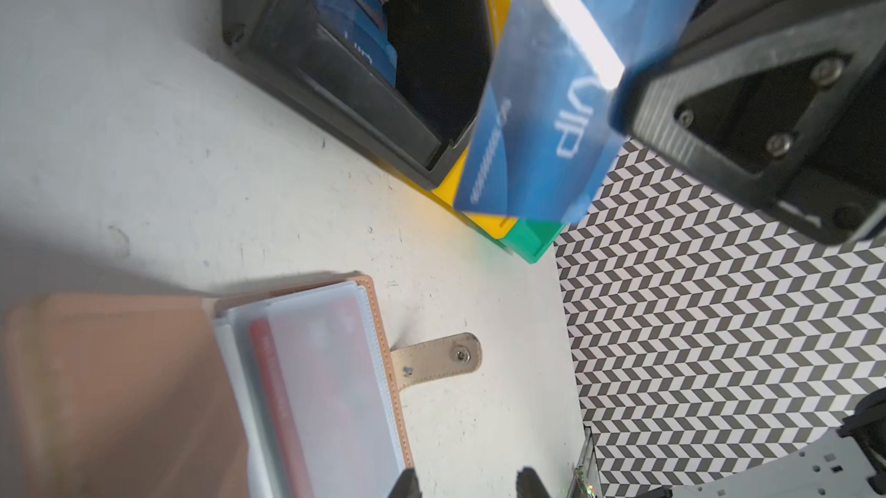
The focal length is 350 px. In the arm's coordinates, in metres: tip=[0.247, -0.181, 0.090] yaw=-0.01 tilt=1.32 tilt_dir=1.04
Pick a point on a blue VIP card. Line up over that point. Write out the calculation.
Blue VIP card: at (535, 120)
Spot straight below the gripper: (266, 478)
Gap right in the image ≈ -0.026 m (as if seen from straight overhead; perspective puts the point's pixel right of the landing spot)
Gap up in the image ≈ 0.083 m
Image right, in the arm's axes = (cos(yaw), sin(yaw)) = (cos(-0.01), sin(-0.01)) = (1.000, -0.010)
Image up, in the arm's axes = (-sin(yaw), cos(yaw)) = (0.010, 1.000)
Move = gap right × image right + gap up × image up = -0.026 × (1.000, -0.010) + 0.083 × (0.010, 1.000) = (-0.025, 0.083) m
Goal = tip + move = (0.247, -0.181) + (-0.025, 0.083) = (0.222, -0.098) m
Distance to move = √((-0.025)² + 0.083²) = 0.087 m
Lined up before moving (within 0.02 m)? 0.087 ≥ 0.02, so no
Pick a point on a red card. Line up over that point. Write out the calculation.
Red card: at (302, 403)
Spot straight below the gripper: (266, 478)
Gap right in the image ≈ 0.006 m
Gap up in the image ≈ 0.025 m
Image right, in the arm's axes = (cos(yaw), sin(yaw)) = (cos(-0.01), sin(-0.01)) = (1.000, -0.010)
Image up, in the arm's axes = (-sin(yaw), cos(yaw)) = (0.010, 1.000)
Move = gap right × image right + gap up × image up = 0.006 × (1.000, -0.010) + 0.025 × (0.010, 1.000) = (0.006, 0.025) m
Goal = tip + move = (0.247, -0.181) + (0.006, 0.025) = (0.253, -0.156) m
Distance to move = √(0.006² + 0.025²) = 0.026 m
Lined up before moving (within 0.02 m)? 0.026 ≥ 0.02, so no
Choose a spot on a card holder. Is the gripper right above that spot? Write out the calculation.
Card holder: at (111, 403)
Spot straight below the gripper: (266, 478)
Gap right in the image ≈ -0.052 m
Gap up in the image ≈ 0.014 m
Image right, in the arm's axes = (cos(yaw), sin(yaw)) = (cos(-0.01), sin(-0.01)) = (1.000, -0.010)
Image up, in the arm's axes = (-sin(yaw), cos(yaw)) = (0.010, 1.000)
Move = gap right × image right + gap up × image up = -0.052 × (1.000, -0.010) + 0.014 × (0.010, 1.000) = (-0.052, 0.015) m
Goal = tip + move = (0.247, -0.181) + (-0.052, 0.015) = (0.195, -0.166) m
Distance to move = √((-0.052)² + 0.015²) = 0.054 m
Lined up (within 0.02 m)? 0.054 ≥ 0.02, so no
